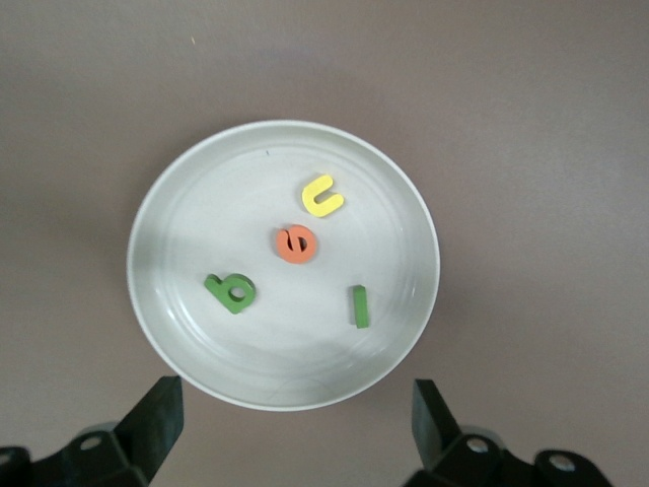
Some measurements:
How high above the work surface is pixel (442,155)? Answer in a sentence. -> It's 0.0 centimeters up.
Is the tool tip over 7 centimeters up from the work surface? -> yes
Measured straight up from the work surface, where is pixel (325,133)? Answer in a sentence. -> Its height is 2.3 centimeters.
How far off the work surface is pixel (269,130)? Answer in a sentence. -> It's 2.1 centimeters up.
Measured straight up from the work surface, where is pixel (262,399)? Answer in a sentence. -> It's 1.7 centimeters up.
